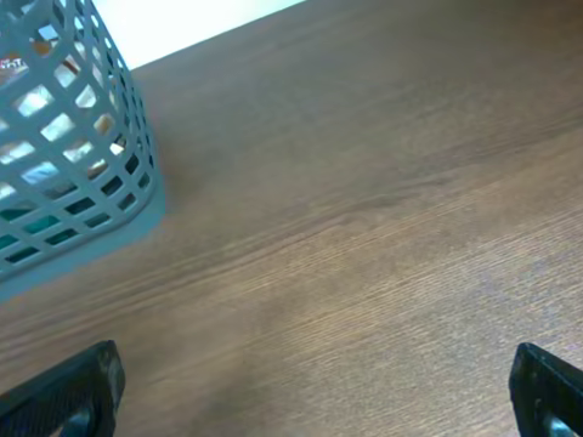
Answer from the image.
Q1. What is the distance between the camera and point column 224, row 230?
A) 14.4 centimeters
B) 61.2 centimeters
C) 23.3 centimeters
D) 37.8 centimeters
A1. D) 37.8 centimeters

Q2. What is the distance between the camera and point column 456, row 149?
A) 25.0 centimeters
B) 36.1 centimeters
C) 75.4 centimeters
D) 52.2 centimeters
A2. B) 36.1 centimeters

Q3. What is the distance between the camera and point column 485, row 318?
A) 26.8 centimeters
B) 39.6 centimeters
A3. A) 26.8 centimeters

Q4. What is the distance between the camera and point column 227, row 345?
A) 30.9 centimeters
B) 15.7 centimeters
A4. A) 30.9 centimeters

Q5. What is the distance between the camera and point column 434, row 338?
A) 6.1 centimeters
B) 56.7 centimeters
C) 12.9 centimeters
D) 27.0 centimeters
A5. D) 27.0 centimeters

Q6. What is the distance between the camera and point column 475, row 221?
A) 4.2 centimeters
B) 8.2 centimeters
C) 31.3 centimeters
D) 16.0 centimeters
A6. C) 31.3 centimeters

